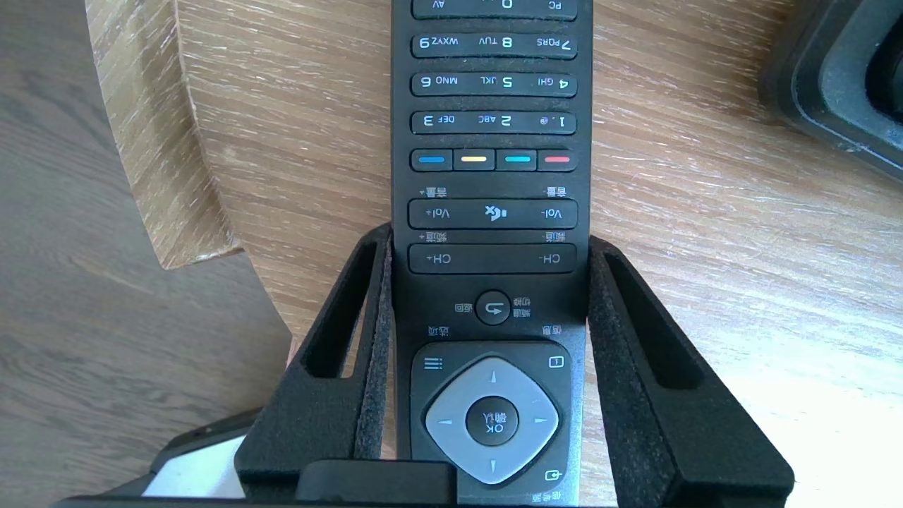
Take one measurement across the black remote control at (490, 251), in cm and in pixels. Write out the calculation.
Physical size ≈ 4.8 cm
Edge pixels: (393, 250), (587, 252)
Size in pixels = √((587 − 393)² + (252 − 250)²) = 194 px
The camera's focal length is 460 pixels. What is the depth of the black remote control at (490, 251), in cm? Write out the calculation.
Distance = focal length × physical size ÷ size in pixels = 460 × 4.8 ÷ 194 = 11.4 cm
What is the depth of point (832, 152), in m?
0.13
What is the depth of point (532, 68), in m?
0.11
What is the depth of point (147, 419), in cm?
78.1
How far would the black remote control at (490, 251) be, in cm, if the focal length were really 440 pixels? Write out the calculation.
Distance = focal length × physical size ÷ size in pixels = 440 × 4.8 ÷ 194 = 10.9 cm
